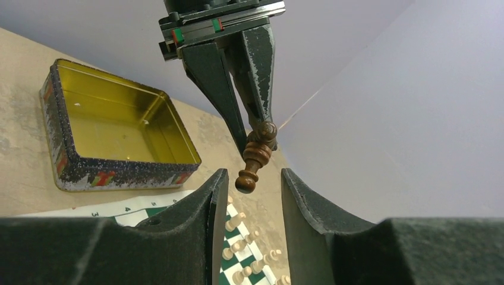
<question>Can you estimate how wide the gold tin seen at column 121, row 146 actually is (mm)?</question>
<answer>178 mm</answer>
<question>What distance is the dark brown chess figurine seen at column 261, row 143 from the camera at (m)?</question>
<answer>0.153 m</answer>
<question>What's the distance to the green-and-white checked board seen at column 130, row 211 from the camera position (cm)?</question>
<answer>31.1 cm</answer>
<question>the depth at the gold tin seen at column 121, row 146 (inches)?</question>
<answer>14.5 in</answer>
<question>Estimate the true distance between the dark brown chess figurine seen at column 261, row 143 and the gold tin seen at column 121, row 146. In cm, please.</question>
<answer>29.1 cm</answer>
